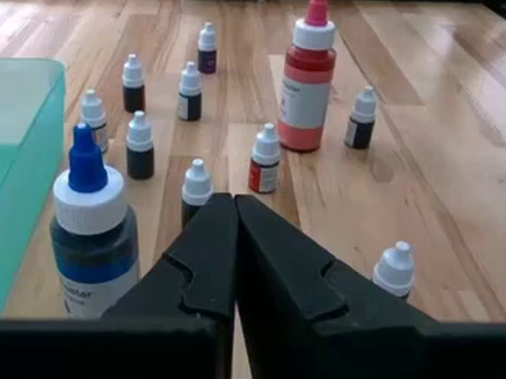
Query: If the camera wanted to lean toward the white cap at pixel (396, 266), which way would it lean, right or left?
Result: Right.
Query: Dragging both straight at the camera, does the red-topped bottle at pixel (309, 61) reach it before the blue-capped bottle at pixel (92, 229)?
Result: No.
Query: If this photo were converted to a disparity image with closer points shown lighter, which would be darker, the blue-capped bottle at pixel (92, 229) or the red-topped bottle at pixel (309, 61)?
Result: The red-topped bottle.
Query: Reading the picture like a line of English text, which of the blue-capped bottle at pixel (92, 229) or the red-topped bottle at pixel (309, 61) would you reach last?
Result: The red-topped bottle.
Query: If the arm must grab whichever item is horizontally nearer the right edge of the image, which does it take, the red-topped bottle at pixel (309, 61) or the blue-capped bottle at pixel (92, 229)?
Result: The red-topped bottle.
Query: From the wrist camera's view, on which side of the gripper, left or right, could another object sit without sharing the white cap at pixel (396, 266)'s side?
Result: Left.
